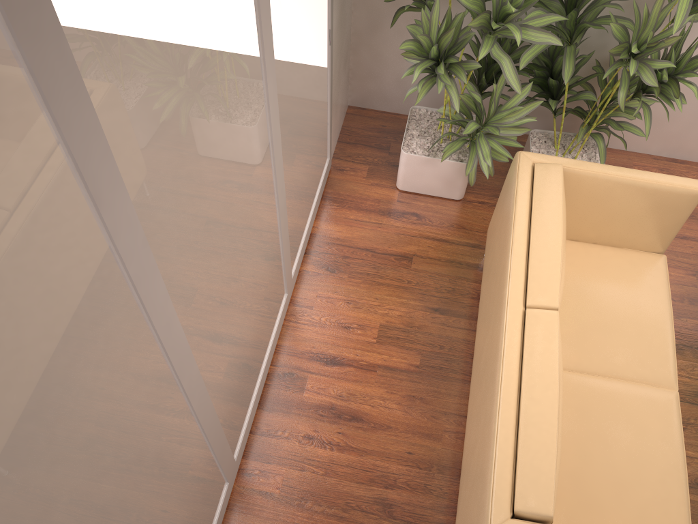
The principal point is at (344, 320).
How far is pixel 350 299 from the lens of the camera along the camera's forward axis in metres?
3.30

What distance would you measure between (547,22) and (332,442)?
2119 millimetres

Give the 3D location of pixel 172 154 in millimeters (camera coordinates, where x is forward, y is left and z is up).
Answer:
(1413, 405, 390)

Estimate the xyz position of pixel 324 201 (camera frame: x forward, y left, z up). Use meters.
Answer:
(3.67, 0.12, 0.72)

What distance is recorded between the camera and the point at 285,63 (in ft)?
7.45

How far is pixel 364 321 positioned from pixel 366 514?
101 cm

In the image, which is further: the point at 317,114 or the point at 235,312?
the point at 317,114

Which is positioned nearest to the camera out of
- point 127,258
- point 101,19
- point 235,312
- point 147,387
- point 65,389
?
point 101,19

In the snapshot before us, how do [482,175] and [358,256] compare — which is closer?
[358,256]

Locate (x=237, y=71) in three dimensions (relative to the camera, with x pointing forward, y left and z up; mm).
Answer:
(1754, 312, 724)

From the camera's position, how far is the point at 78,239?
109 centimetres

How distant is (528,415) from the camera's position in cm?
209

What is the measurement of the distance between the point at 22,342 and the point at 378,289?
247cm

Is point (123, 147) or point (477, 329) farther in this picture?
point (477, 329)

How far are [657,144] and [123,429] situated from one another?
12.5ft

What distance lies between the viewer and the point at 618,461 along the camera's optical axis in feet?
7.96

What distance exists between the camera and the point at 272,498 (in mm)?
2731

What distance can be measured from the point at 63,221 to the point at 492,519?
154cm

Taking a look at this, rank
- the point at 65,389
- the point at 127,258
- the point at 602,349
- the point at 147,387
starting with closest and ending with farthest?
the point at 65,389, the point at 127,258, the point at 147,387, the point at 602,349

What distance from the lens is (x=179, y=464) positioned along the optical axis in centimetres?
192

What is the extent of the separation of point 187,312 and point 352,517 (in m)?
1.41

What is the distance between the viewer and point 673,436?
249cm

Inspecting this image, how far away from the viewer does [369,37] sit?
3.67m
